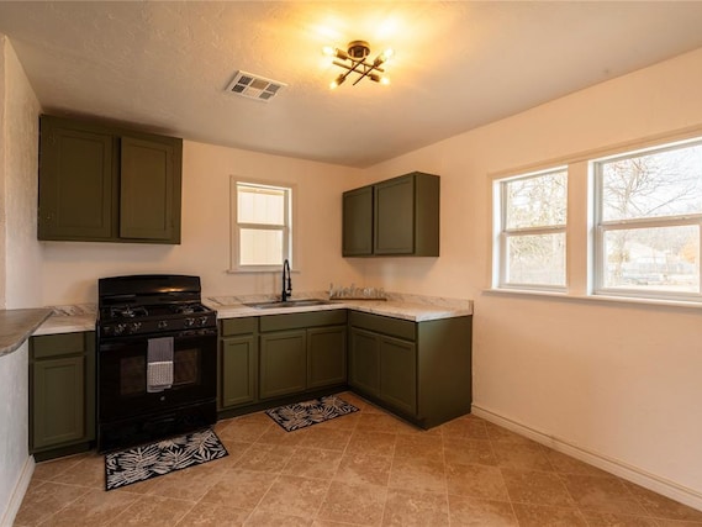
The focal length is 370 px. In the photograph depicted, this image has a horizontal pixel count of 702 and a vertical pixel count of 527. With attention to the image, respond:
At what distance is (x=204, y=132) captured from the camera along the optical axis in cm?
338

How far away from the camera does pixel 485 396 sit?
10.5ft

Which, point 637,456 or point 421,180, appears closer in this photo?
point 637,456

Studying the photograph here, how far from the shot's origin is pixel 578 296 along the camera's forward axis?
8.45 ft

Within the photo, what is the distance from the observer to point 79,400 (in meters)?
2.58

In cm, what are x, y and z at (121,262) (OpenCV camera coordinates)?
(-203, -1, 331)

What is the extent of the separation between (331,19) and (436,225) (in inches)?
85.7

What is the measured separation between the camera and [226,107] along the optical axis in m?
2.84

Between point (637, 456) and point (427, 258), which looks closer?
point (637, 456)

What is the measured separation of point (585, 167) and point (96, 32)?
3026 millimetres

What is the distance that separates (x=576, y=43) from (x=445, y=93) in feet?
2.64

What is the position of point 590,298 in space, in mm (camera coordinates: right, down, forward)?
(1608, 232, 2512)

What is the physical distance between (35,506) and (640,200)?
3963 mm

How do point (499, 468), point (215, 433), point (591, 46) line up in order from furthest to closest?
1. point (215, 433)
2. point (499, 468)
3. point (591, 46)

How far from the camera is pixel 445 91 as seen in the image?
8.44ft

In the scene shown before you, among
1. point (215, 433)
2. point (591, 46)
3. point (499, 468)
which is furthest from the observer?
point (215, 433)

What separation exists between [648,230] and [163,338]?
3388mm

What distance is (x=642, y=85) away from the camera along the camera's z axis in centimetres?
227

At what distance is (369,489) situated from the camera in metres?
2.21

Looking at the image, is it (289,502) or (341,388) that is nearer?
(289,502)

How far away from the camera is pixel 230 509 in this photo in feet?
6.65

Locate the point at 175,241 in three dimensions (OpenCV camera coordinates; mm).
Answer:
(-1536, -195, 3277)

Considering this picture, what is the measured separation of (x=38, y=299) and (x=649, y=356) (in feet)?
13.9
